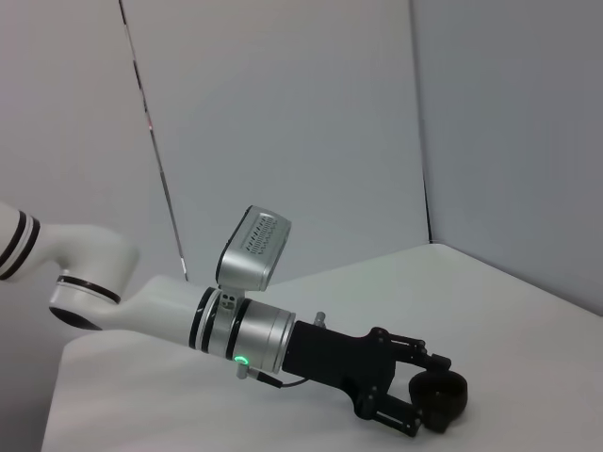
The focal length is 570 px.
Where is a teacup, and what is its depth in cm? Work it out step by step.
Pixel: (442, 395)
Opposite edges: (438, 371), (438, 432)
Apparent size = 432 - 371 = 61 px
Actual size: about 5.2 cm
Distance from the camera = focal length * actual size / apparent size = 570 * 5.2 / 61 = 48.6 cm
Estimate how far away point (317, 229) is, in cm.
88.3
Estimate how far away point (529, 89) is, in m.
0.66
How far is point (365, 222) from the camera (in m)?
0.91
